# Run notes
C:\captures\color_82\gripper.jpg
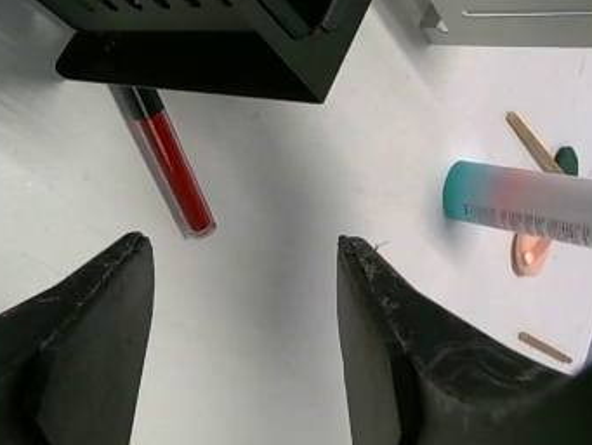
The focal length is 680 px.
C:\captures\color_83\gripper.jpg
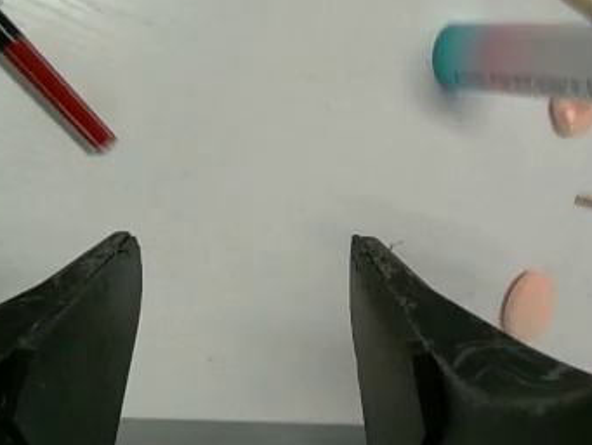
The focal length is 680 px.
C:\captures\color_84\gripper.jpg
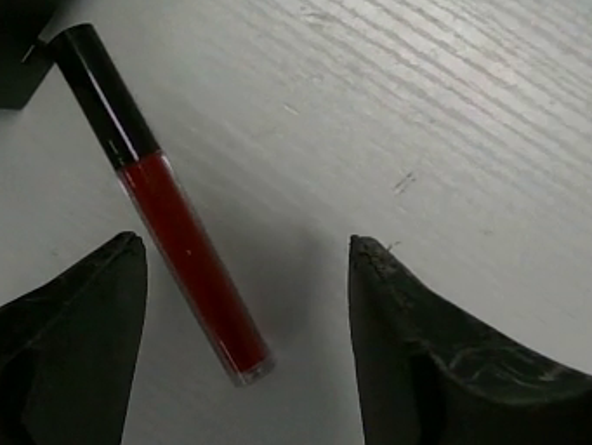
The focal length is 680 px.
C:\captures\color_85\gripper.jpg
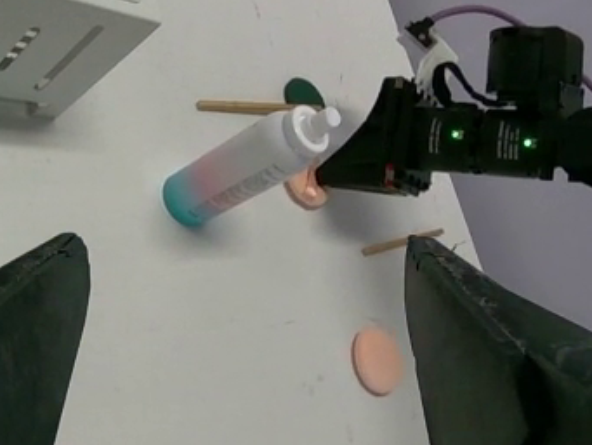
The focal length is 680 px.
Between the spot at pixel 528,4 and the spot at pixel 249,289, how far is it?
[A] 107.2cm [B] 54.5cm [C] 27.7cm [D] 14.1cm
B

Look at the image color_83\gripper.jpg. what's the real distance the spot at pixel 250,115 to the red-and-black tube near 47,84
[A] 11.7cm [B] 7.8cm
A

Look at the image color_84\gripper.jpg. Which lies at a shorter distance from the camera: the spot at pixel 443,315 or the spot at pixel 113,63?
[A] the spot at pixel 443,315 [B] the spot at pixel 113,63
A

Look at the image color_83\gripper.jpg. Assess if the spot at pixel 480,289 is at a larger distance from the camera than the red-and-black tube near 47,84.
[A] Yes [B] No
A

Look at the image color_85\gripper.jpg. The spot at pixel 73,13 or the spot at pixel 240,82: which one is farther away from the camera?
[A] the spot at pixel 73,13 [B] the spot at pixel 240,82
B

